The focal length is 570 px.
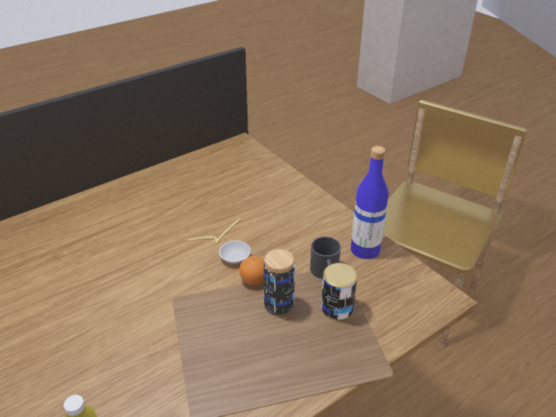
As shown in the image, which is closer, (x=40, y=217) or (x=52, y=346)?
(x=52, y=346)

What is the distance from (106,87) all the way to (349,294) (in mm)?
864

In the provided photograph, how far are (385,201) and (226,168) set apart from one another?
0.601 m

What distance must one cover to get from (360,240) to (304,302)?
0.218m

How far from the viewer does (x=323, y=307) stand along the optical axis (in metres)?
1.270

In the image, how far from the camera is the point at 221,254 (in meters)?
1.413

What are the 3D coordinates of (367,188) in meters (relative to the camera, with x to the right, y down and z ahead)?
(0.208, -0.045, 1.312)

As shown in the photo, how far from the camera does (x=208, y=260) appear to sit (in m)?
1.424

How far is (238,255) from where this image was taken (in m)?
1.431

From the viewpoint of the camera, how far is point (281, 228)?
152.4 cm

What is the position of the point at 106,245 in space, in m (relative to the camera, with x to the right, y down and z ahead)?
(-0.445, 0.096, 1.466)

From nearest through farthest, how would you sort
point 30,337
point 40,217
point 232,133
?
1. point 30,337
2. point 40,217
3. point 232,133

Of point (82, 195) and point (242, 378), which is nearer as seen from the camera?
point (242, 378)

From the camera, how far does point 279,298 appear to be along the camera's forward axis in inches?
48.79

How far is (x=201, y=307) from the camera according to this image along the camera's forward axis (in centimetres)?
129.6

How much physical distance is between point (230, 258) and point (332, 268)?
0.301m

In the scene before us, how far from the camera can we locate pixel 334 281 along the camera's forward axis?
47.62 inches

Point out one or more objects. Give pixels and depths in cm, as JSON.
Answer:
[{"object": "jar", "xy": [279, 281], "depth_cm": 120.8}, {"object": "can", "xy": [339, 291], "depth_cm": 120.8}, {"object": "mug", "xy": [323, 248], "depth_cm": 139.9}, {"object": "bowl", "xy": [234, 252], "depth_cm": 144.1}]
